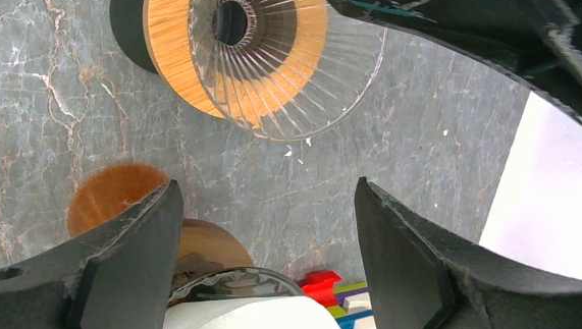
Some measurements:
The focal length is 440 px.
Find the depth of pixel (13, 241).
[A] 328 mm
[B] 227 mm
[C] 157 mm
A
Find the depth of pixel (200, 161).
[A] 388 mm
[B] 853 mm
A
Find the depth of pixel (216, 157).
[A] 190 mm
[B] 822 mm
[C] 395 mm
C
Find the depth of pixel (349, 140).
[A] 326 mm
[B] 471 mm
B
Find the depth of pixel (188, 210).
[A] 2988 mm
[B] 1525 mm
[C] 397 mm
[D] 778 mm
C
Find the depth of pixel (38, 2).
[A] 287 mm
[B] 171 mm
A
